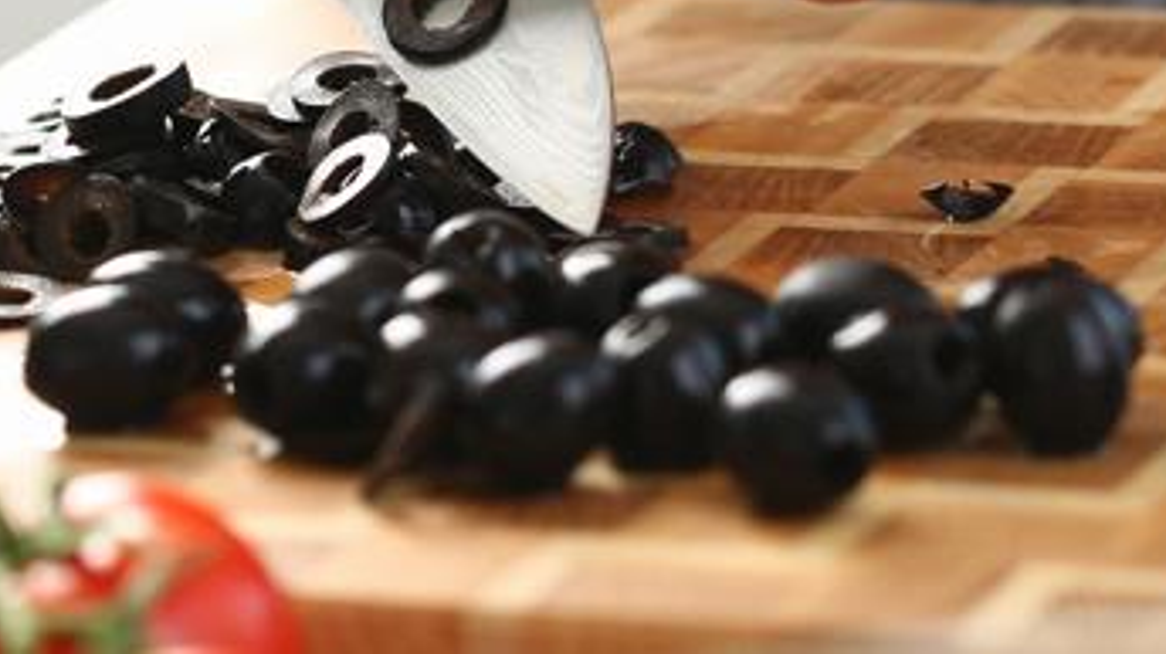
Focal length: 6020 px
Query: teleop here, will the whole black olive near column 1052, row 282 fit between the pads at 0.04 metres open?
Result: Yes.
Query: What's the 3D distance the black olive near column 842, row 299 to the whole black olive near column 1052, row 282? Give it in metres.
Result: About 0.026 metres.
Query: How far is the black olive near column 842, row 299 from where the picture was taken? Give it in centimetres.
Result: It's 71.4 centimetres away.
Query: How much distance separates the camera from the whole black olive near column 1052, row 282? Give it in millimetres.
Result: I'd estimate 719 millimetres.
